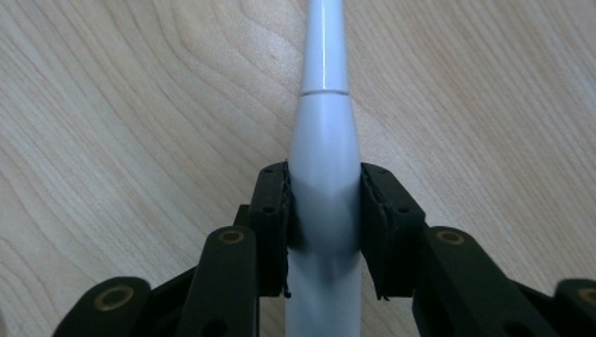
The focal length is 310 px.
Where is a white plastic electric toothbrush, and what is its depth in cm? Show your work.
Location: (324, 257)
Opposite edges: (290, 168), (360, 168)
Span in the image = 360 - 290 = 70 px
Real span ≈ 2.0 cm
Distance from the camera = focal length * real span / span in the image = 310 * 2.0 / 70 = 8.9 cm
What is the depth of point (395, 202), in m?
0.075
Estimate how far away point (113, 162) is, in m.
0.113
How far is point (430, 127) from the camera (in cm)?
11.3
